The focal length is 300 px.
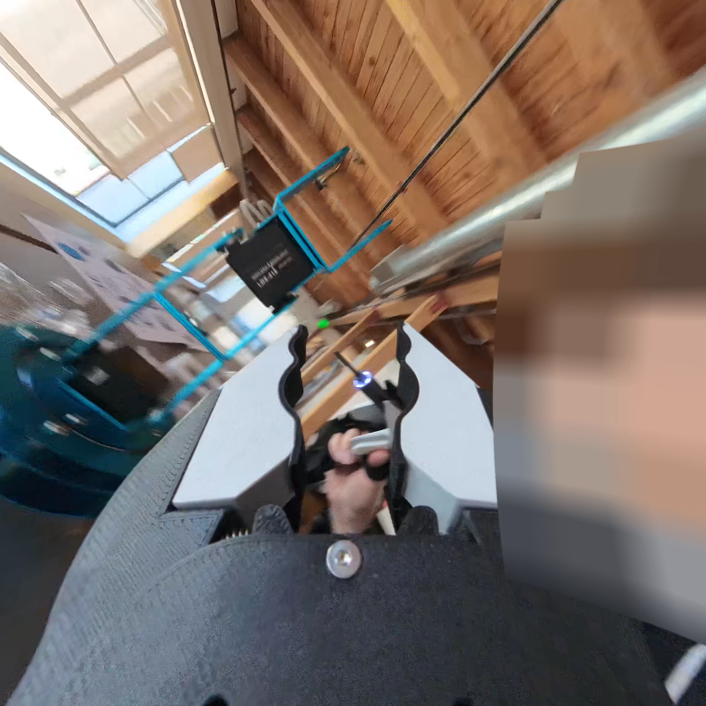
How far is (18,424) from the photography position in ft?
0.41

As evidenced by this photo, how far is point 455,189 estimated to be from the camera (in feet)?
9.45

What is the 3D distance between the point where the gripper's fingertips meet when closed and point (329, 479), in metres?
0.26

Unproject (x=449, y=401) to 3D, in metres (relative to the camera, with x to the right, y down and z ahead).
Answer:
(0.029, 0.014, 0.088)

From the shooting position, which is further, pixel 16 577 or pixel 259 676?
pixel 16 577

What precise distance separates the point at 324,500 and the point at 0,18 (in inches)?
186.11

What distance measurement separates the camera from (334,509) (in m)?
0.36

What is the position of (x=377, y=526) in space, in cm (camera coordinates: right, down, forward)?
(2.9, 20.7, 35.4)

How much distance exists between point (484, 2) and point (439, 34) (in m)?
0.27

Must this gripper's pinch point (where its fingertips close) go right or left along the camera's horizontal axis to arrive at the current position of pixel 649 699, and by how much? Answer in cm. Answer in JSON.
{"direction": "right", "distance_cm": 4.0}

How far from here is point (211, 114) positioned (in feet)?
14.84

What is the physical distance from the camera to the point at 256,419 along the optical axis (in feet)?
0.27

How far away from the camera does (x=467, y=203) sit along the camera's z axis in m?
2.89

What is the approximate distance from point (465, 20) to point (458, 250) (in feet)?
4.57

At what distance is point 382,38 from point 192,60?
2901mm

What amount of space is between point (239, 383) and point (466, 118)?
260.1 centimetres

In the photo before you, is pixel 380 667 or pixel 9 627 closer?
pixel 380 667

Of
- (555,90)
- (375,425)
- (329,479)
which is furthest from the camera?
(555,90)

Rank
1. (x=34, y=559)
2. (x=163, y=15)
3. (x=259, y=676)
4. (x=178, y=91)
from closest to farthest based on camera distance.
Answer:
1. (x=259, y=676)
2. (x=34, y=559)
3. (x=163, y=15)
4. (x=178, y=91)

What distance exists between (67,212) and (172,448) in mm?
6071

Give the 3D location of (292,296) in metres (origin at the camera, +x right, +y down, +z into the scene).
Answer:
(-0.042, -0.039, 0.204)

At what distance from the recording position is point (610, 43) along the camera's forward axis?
137.1cm

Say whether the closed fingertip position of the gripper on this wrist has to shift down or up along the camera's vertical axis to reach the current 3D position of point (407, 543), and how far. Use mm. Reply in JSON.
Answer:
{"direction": "down", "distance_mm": 48}

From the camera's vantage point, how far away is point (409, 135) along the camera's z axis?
9.364 ft

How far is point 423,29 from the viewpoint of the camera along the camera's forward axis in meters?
1.82

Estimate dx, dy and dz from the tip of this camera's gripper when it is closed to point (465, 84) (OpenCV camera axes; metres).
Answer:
(0.725, -1.721, 1.758)
